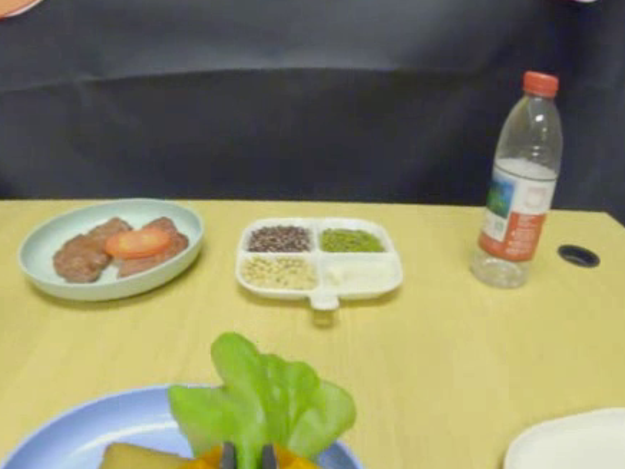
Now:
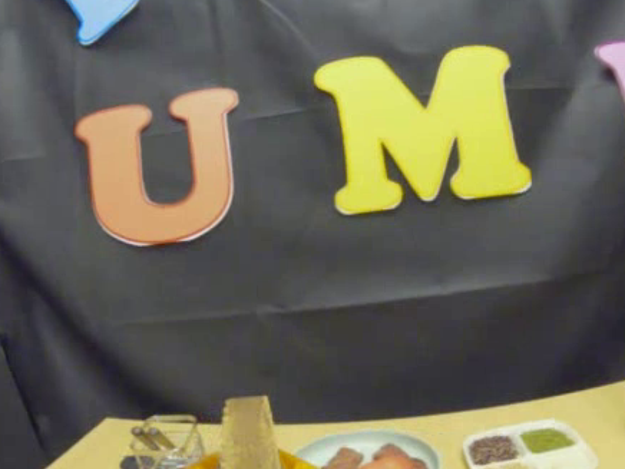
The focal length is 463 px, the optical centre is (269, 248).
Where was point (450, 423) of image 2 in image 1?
[244, 207]
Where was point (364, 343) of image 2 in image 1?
[177, 122]
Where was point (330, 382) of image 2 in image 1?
[140, 164]
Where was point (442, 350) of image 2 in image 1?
[263, 137]
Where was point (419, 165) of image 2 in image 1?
out of view
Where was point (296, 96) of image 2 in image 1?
out of view
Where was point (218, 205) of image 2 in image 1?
out of view
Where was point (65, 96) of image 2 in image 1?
out of view
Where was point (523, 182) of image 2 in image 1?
out of view
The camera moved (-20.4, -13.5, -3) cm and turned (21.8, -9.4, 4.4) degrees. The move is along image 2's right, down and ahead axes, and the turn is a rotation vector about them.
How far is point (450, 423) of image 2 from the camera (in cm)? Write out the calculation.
Match in image 1: (244, 207)
Lens distortion: too large to triangulate
Estimated depth ~ 63.2 cm
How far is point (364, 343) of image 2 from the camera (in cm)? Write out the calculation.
Match in image 1: (177, 122)
Lens distortion: too large to triangulate
Estimated depth ~ 80.0 cm
